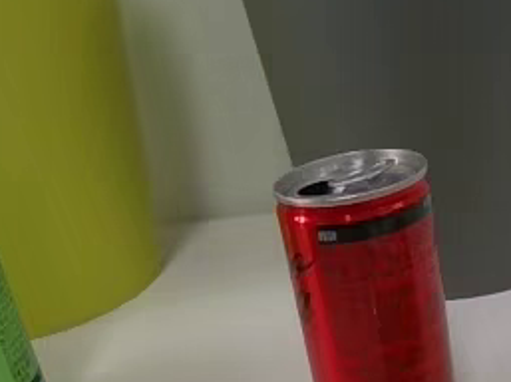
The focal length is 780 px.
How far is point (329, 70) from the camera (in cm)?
36.1
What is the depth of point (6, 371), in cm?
32.6
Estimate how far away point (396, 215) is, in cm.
24.9
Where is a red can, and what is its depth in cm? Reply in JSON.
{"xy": [362, 253], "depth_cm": 25.0}
